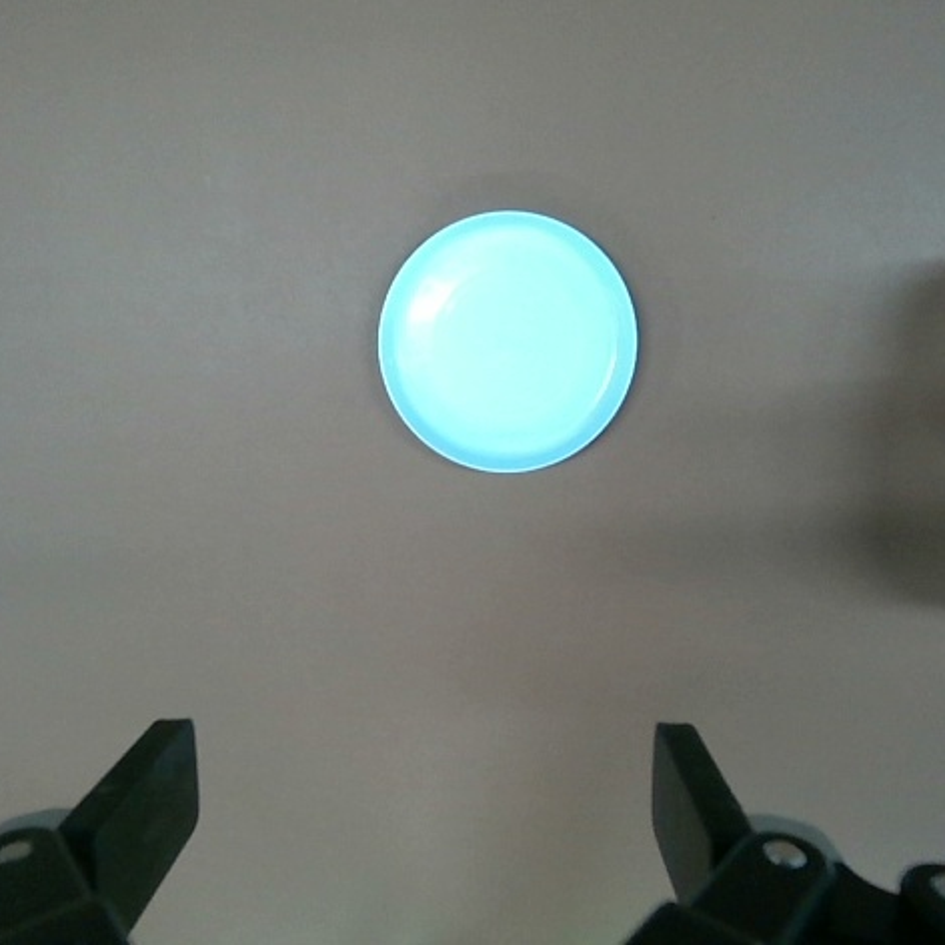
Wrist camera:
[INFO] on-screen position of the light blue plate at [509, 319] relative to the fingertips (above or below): above
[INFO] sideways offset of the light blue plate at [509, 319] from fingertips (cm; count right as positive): 3.6
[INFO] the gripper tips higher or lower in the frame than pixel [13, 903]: higher
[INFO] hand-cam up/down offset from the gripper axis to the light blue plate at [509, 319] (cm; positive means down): -13.8
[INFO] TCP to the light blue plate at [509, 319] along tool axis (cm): 41.6
